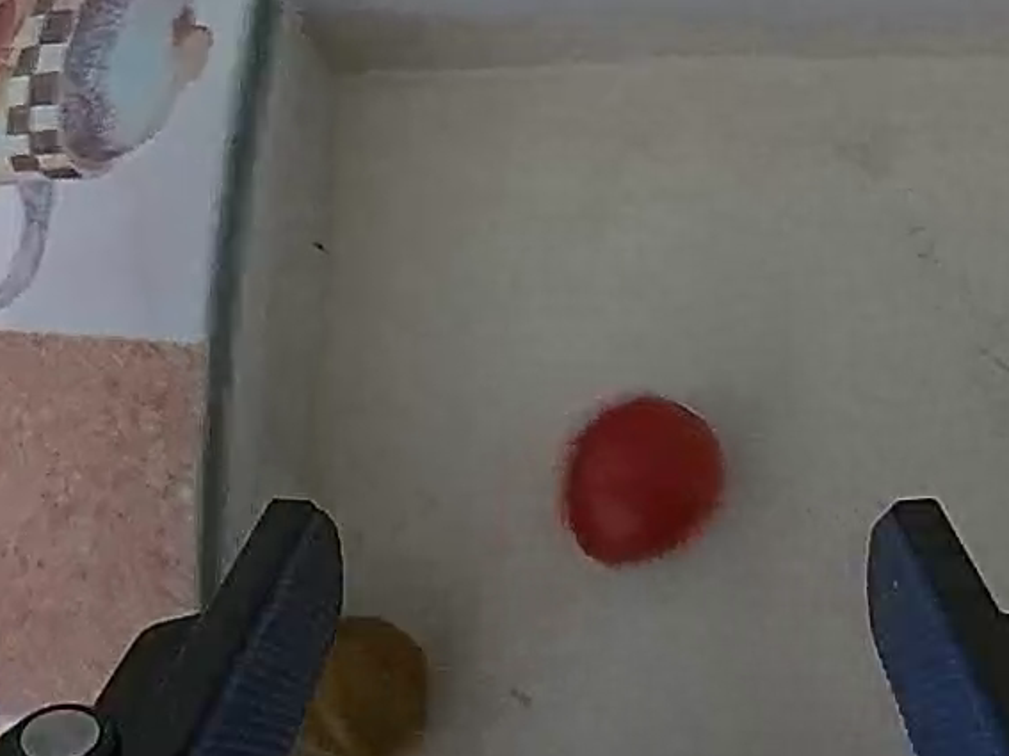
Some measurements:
Q: Give me the width of the red tomato at (646, 463), please. No need to be exact. Tell me briefly.
A: Measured across, the red tomato at (646, 463) comes to 2 cm.
Q: Which one is more in the foreground, the red tomato at (646, 463) or the white tray at (924, 214)? Use a full sentence.
A: Between the white tray at (924, 214) and the red tomato at (646, 463), the nearer to the camera turns out to be the red tomato.
Q: Depth reading at the yellow-green fruit at (371, 696)? No need to be exact. Use a full sentence.
A: The camera's distance to the yellow-green fruit at (371, 696) comes out to 14 cm.
